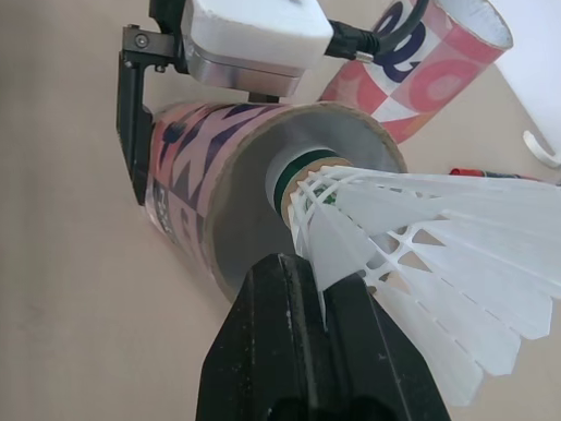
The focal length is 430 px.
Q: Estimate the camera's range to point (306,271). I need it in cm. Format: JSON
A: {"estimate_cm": 7.9}
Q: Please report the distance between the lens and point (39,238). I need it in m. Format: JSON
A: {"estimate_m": 0.202}
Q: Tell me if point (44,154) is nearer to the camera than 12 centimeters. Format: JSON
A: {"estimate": false}
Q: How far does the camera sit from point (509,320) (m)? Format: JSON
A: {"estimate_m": 0.098}
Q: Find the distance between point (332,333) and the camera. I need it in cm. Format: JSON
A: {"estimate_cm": 6.5}
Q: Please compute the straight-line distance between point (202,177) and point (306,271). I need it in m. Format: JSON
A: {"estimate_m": 0.055}
